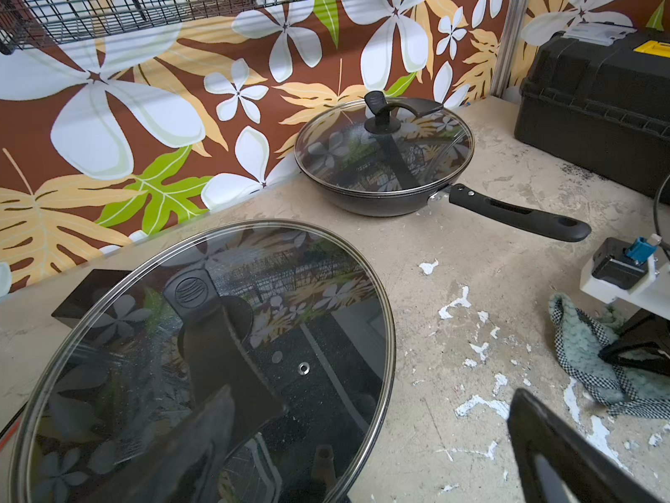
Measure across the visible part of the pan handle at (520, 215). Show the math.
Real size ~ 16.3 cm
Edge pixels: (450, 193), (587, 236)
Apparent size = sqrt((587 - 450)**2 + (236 - 193)**2) = 144 px
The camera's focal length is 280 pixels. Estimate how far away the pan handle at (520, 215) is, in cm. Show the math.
Depth = focal length * real size / apparent size = 280 * 16.3 / 144 = 31.7 cm
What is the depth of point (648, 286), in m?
0.249
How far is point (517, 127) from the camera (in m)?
0.620
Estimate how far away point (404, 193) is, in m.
0.395
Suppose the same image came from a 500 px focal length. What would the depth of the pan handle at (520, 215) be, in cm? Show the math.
Depth = focal length * real size / apparent size = 500 * 16.3 / 144 = 56.6 cm
